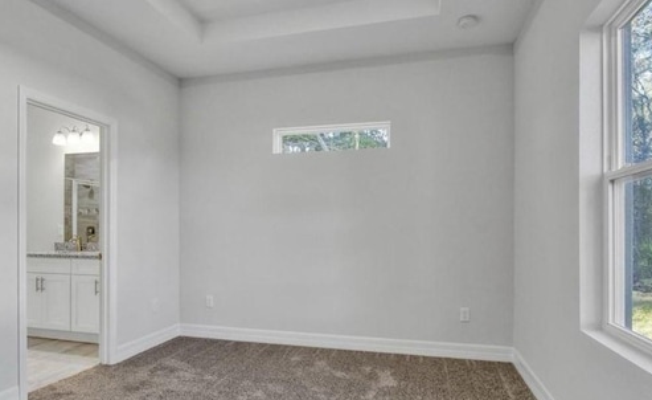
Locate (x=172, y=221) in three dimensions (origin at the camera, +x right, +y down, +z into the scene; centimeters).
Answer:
(-154, 22, 405)

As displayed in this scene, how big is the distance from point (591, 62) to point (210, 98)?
3220 millimetres

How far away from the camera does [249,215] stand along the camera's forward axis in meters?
3.96

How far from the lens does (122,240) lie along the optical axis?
3.39 meters

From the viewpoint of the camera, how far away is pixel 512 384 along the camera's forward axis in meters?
2.88

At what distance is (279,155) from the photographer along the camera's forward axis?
392cm

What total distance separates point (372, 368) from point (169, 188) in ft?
8.30

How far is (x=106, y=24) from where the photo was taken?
3093 millimetres

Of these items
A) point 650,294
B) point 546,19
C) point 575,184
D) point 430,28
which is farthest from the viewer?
point 430,28

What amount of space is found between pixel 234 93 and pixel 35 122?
247cm

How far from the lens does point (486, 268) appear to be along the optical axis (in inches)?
136

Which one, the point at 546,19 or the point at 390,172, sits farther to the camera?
the point at 390,172

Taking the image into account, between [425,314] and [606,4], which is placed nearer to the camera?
[606,4]

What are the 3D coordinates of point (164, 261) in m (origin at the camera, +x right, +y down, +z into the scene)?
(-1.57, 0.60, 3.91)

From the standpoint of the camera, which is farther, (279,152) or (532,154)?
(279,152)

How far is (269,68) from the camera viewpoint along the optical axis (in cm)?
395

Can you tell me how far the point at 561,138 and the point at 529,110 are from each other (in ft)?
2.38

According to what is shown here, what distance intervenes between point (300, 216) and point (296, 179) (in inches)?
13.8

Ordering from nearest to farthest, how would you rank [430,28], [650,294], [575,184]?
1. [650,294]
2. [575,184]
3. [430,28]

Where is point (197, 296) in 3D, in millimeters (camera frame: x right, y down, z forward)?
(-1301, 973, 4071)

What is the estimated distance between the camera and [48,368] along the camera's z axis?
10.2ft

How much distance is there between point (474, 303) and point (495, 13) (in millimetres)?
2238

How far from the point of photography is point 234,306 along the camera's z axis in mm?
3972
